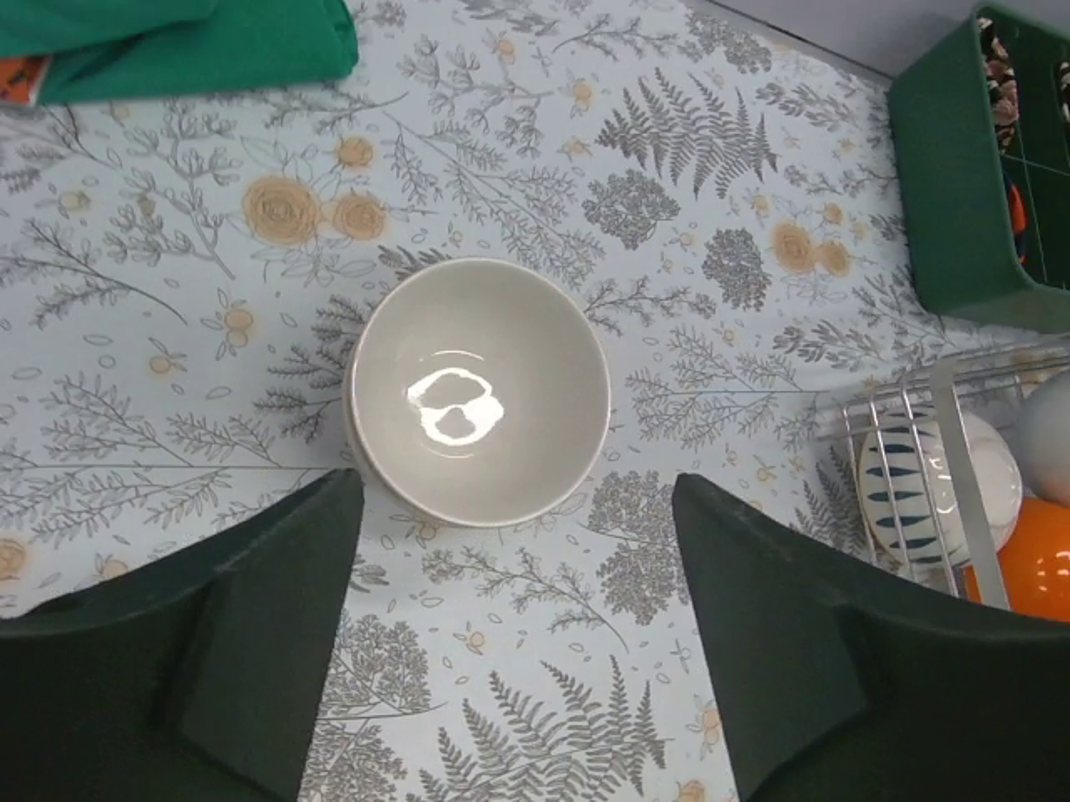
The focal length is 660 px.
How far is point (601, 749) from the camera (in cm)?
35.9
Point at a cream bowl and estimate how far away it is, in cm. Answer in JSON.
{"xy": [480, 388], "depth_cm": 34.5}
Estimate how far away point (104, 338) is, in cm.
30.7
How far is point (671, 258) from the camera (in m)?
0.440
